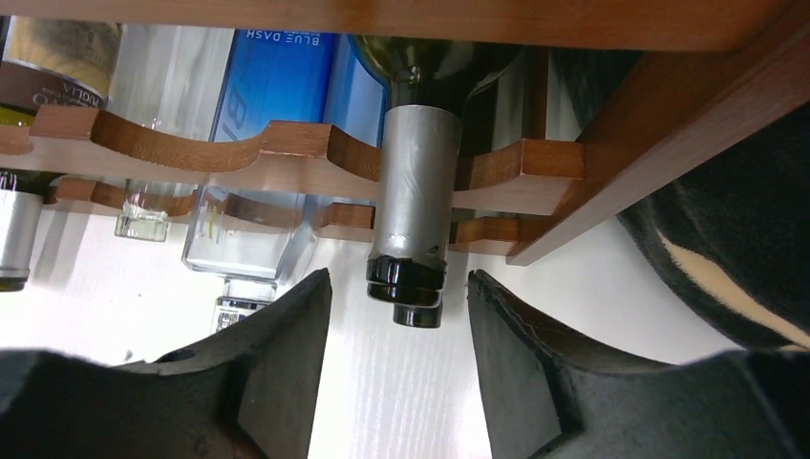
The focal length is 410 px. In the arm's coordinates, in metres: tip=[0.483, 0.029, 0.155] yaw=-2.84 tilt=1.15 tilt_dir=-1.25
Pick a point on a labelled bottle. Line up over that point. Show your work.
Labelled bottle: pixel (173, 56)
Spot straight below the gripper: (398, 277)
Error right in the picture: about -0.160 m
Error up in the picture: about 0.165 m
Picture right, in the arm's axes = (cos(yaw), sin(yaw)) = (cos(-2.84), sin(-2.84)) = (-0.955, -0.297)
Picture up, in the arm's axes = (-sin(yaw), cos(yaw)) = (0.297, -0.955)
Move = error right * picture right + error up * picture up = -0.160 * (-0.955, -0.297) + 0.165 * (0.297, -0.955) = (0.202, -0.110) m
Target = tip + move = (0.483, 0.029) + (0.202, -0.110) = (0.685, -0.081) m
Distance to move = sqrt(0.202^2 + (-0.110)^2) = 0.230 m
Lined up before moving (within 0.02 m)? 0.230 >= 0.02, so no
